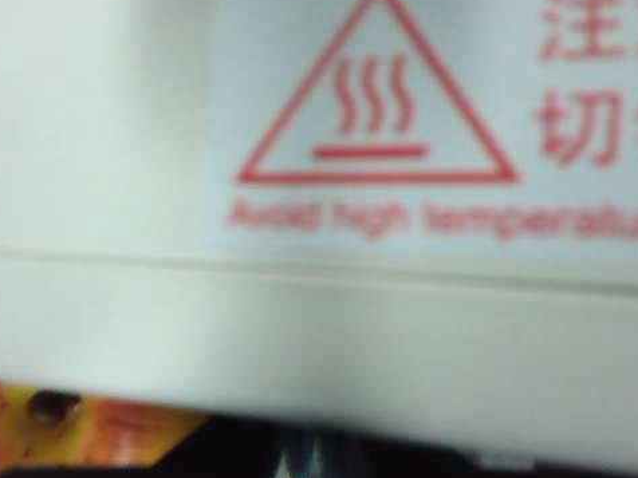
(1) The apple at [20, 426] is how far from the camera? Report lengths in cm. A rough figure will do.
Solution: Close to 13 centimetres.
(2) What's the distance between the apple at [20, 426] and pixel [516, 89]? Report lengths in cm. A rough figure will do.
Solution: Just about 12 centimetres.
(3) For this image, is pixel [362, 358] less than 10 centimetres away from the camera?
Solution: Yes.
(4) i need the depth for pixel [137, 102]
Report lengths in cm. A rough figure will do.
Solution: 8 centimetres from the camera.
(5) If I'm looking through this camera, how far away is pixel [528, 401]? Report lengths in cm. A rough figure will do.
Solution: Roughly 6 centimetres from the viewpoint.
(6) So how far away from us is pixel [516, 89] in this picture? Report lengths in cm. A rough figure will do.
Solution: 6 centimetres, roughly.
